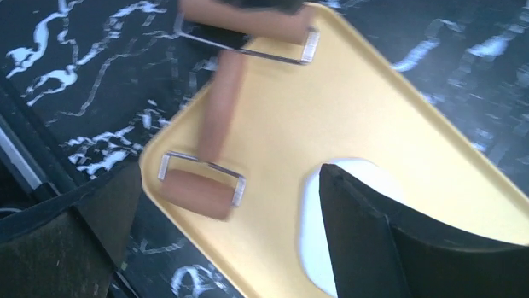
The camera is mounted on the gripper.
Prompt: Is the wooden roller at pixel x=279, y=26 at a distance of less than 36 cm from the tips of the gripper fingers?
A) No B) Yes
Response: B) Yes

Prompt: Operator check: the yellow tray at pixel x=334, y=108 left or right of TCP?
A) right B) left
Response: A) right

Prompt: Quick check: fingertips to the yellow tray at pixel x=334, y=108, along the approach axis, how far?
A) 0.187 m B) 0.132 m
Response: B) 0.132 m

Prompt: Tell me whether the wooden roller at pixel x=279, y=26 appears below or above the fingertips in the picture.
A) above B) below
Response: A) above

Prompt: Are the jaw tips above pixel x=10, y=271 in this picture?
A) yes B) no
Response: A) yes

